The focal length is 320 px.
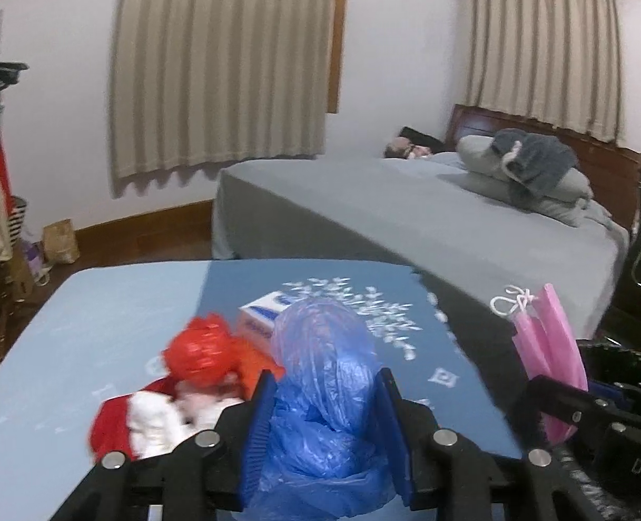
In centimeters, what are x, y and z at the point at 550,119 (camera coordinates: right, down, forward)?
(172.7, -113.5, 182.8)

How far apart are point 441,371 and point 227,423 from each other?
0.937 ft

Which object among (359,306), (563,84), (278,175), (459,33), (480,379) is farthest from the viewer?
(459,33)

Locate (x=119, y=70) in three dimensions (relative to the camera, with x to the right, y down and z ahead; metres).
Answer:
(-1.172, -1.160, 1.385)

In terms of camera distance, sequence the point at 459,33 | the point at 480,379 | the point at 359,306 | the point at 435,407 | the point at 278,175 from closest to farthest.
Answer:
the point at 435,407 → the point at 480,379 → the point at 359,306 → the point at 278,175 → the point at 459,33

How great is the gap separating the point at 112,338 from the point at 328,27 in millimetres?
2570

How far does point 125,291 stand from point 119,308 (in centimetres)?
4.6

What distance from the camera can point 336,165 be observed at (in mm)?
1743

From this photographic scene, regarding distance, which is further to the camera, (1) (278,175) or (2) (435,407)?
(1) (278,175)

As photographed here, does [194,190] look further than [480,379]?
Yes

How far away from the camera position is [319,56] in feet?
6.865

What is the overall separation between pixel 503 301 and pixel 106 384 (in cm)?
67.1

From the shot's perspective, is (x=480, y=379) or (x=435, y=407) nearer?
(x=435, y=407)

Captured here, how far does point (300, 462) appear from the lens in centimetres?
8.7

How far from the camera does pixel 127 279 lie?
17.25 inches

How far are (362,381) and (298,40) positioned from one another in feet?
8.140

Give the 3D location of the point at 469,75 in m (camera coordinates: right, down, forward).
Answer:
(1.287, -1.670, 2.294)

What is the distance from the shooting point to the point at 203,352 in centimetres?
21.9

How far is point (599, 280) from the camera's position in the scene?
690 mm

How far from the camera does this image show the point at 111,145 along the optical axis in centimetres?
159.1

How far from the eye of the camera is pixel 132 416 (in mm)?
186

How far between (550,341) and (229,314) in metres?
0.340

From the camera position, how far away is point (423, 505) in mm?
56
